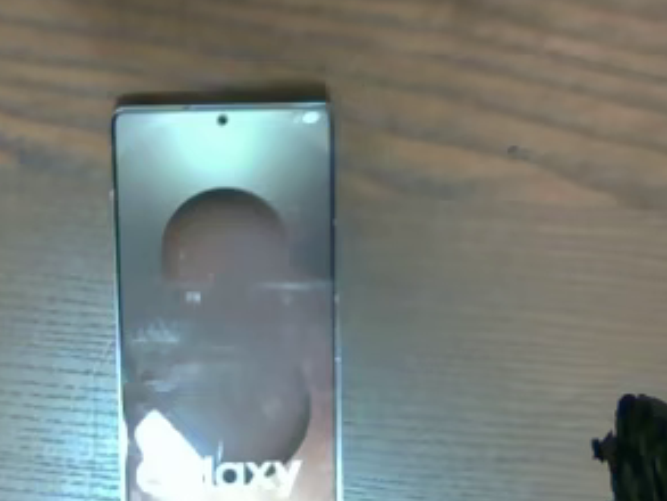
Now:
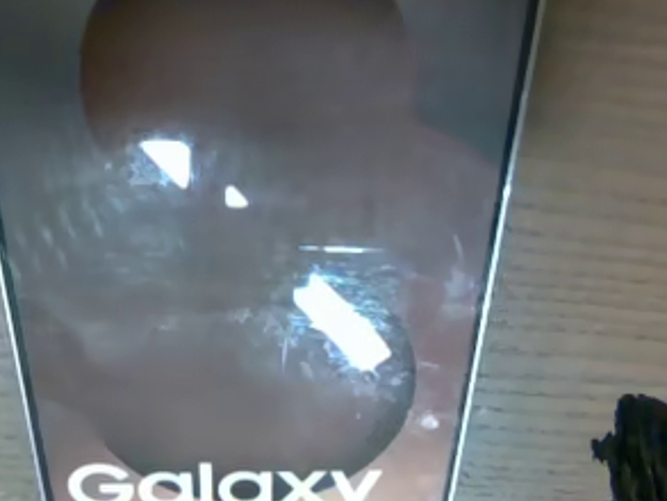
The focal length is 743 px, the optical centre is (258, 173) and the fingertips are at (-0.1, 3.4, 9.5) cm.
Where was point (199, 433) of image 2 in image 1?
[204, 439]
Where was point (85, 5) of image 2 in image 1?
[164, 223]
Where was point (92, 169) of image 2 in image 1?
[163, 296]
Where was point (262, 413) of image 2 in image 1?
[234, 425]
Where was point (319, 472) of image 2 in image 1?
[267, 462]
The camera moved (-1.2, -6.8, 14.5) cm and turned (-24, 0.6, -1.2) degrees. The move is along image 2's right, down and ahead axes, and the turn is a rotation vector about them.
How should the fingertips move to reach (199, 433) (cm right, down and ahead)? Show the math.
Same point in image 1: (204, 439)
Lens distortion: small
Corrected for the turn = (204, 439) rotated by (24, -0.6, 1.2) degrees = (197, 116)
Disparity in y = 116 - 433 = -317 px
Pixels from centre = 116 - 173 = -57 px
Depth = (focal length * move down - pixels from centre * move ahead) / disparity = (743 * (-6.8) - (-57) * 14.5) / (-317) = (-5052.4 - (-826.5)) / (-317) = -4225.9 / (-317) = 13.3 cm
Right of the camera = (x - centre x) * depth / focal length = (199 - 258) * 13.3 / 743 = -1.1 cm
Down from the camera = (y - centre y) * depth / focal length = (433 - 173) * 13.3 / 743 = 4.7 cm
Offset = (right, down, depth) - fingertips = (-1.1, 4.7, 13.3) - (-0.1, 3.4, 9.5) = (-1.0, 1.3, 3.8) cm
Would closing now pinch that exact spot? no
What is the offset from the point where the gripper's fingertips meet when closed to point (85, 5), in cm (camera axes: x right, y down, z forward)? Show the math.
Same point in image 1: (164, 223)
Lens distortion: small
Corrected for the turn = (164, 223) rotated by (24, -0.6, 1.2) degrees = (152, -102)
Disparity in y = -102 - 5 = -107 px
Pixels from centre = -102 - 173 = -275 px
Depth = (focal length * move down - pixels from centre * move ahead) / disparity = (743 * (-6.8) - (-275) * 14.5) / (-107) = (-5052.4 - (-3987.5)) / (-107) = -1064.9 / (-107) = 10.0 cm
Right of the camera = (x - centre x) * depth / focal length = (85 - 258) * 10.0 / 743 = -2.3 cm
Down from the camera = (y - centre y) * depth / focal length = (5 - 173) * 10.0 / 743 = -2.3 cm
Offset = (right, down, depth) - fingertips = (-2.3, -2.3, 10.0) - (-0.1, 3.4, 9.5) = (-2.2, -5.7, 0.5) cm
Would closing now pinch that exact spot? no
